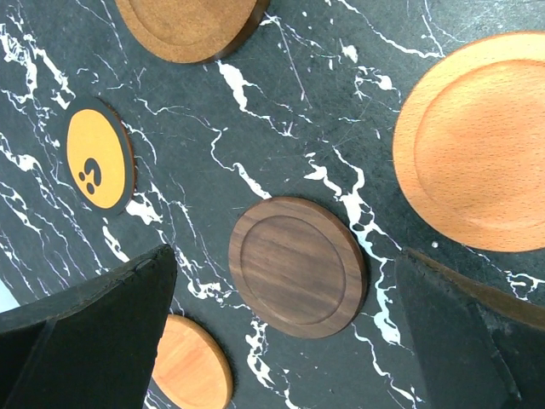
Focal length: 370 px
Judging by the image, how wide do you think the dark walnut coaster seen at 295,256 is in centimeters? Answer: 8.7 cm.
The light orange coaster seen at 519,142 or the dark walnut coaster seen at 295,256, farther from camera? Answer: The dark walnut coaster.
Roughly how far is the dark walnut coaster seen at 295,256 from the light orange coaster seen at 519,142 in the actual scene in centimeters? Answer: 12.3 cm.
